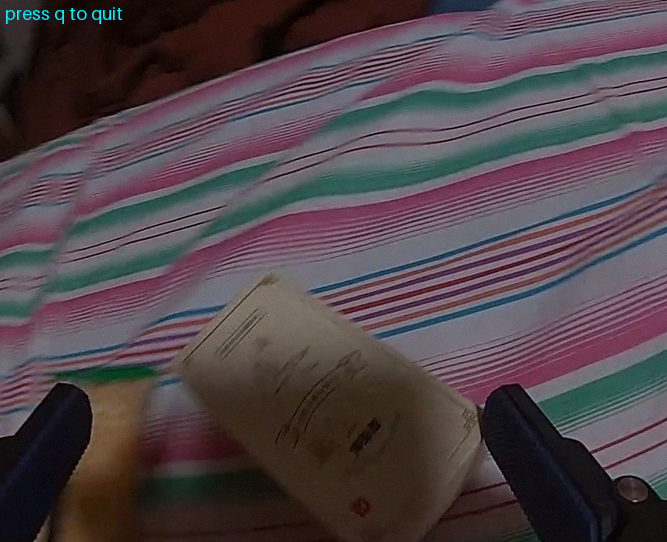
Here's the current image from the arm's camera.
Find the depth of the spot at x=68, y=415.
About 0.09 m from the camera.
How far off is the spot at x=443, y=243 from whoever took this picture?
0.21 m from the camera.
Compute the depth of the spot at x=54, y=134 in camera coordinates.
Approximately 0.67 m.
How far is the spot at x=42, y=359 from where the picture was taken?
Estimated at 0.23 m.
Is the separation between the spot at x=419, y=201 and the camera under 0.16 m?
Nope
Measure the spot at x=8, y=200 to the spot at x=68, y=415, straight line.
Around 0.36 m, point to point.
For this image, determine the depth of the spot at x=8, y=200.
About 0.35 m from the camera.
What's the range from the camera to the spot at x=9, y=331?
0.26 m or so.
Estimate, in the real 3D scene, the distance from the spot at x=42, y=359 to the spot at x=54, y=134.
Estimated: 0.60 m.
